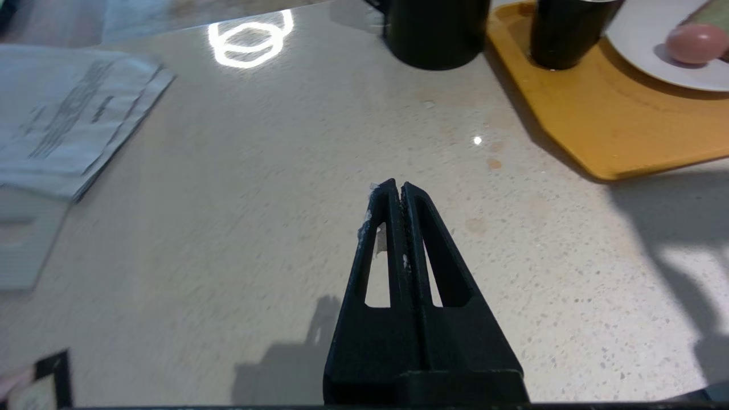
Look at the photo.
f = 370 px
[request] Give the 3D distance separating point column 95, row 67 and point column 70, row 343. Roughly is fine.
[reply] Roughly 39 centimetres.
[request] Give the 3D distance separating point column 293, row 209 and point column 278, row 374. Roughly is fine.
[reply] Roughly 16 centimetres.
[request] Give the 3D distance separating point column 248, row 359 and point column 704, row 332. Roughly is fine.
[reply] Roughly 38 centimetres.
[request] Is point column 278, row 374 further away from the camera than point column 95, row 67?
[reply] No.
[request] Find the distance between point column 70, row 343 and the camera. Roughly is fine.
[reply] Roughly 33 centimetres.
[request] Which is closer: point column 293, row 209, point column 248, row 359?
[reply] Point column 248, row 359.
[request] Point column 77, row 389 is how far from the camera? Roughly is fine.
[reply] Roughly 31 centimetres.
